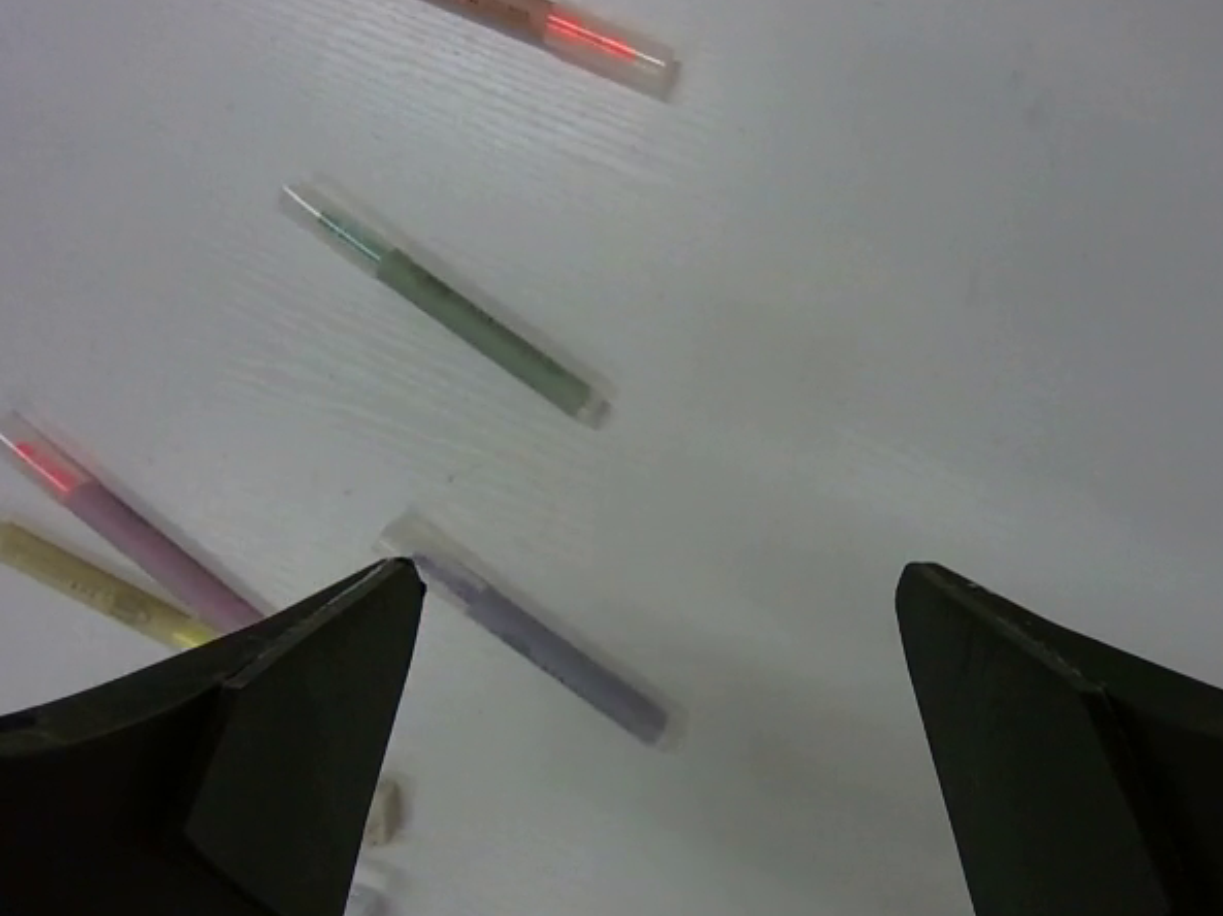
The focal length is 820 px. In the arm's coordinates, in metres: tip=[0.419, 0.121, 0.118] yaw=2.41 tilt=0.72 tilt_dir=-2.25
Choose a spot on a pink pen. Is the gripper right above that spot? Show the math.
Pink pen: pixel (44, 461)
Spot straight below the gripper: (674, 479)
Gap right in the image ≈ -0.216 m
Gap up in the image ≈ 0.005 m
Image right, in the arm's axes = (cos(yaw), sin(yaw)) = (cos(2.41), sin(2.41)) = (-0.744, 0.668)
Image up, in the arm's axes = (-sin(yaw), cos(yaw)) = (-0.668, -0.744)
Move = gap right × image right + gap up × image up = -0.216 × (-0.744, 0.668) + 0.005 × (-0.668, -0.744) = (0.157, -0.148) m
New position = tip + move = (0.419, 0.121) + (0.157, -0.148) = (0.576, -0.027) m
Length of the move = √(0.157² + (-0.148)²) = 0.216 m
Lined up (within 0.02 m)? 0.216 ≥ 0.02, so no
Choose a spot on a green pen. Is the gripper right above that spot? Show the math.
Green pen: pixel (368, 248)
Spot straight below the gripper: (674, 479)
Gap right in the image ≈ -0.097 m
Gap up in the image ≈ 0.074 m
Image right, in the arm's axes = (cos(yaw), sin(yaw)) = (cos(2.41), sin(2.41)) = (-0.744, 0.668)
Image up, in the arm's axes = (-sin(yaw), cos(yaw)) = (-0.668, -0.744)
Move = gap right × image right + gap up × image up = -0.097 × (-0.744, 0.668) + 0.074 × (-0.668, -0.744) = (0.023, -0.120) m
New position = tip + move = (0.419, 0.121) + (0.023, -0.120) = (0.442, 0.001) m
Length of the move = √(0.023² + (-0.120)²) = 0.122 m
Lined up (within 0.02 m)? 0.122 ≥ 0.02, so no
